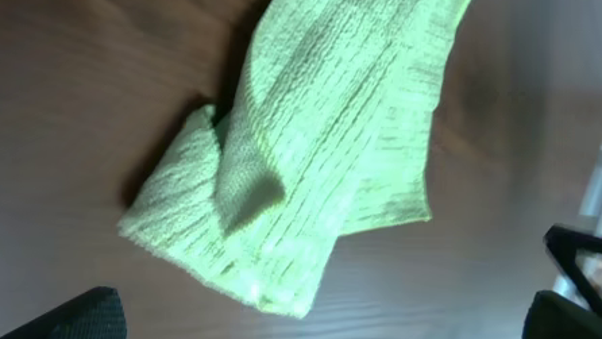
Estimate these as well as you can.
whats closer to the camera the spot at pixel (303, 53) or the spot at pixel (447, 246)
Reply in plain English.

The spot at pixel (303, 53), it seems.

How far are the spot at pixel (303, 53) and the spot at pixel (378, 70) from each other? Reply in plain English.

I'd say 49 mm.

depth of the spot at pixel (378, 70)
Reply in plain English.

Somewhere near 253 mm.

For the log: distance between the spot at pixel (447, 246) and the spot at pixel (92, 320)? Reply in plain English.

About 405 mm apart.

What's the depth to the spot at pixel (92, 320)? Reply in plain English.

Close to 87 mm.

For this image, determine the depth of the spot at pixel (325, 184). Reply in plain English.

Approximately 239 mm.

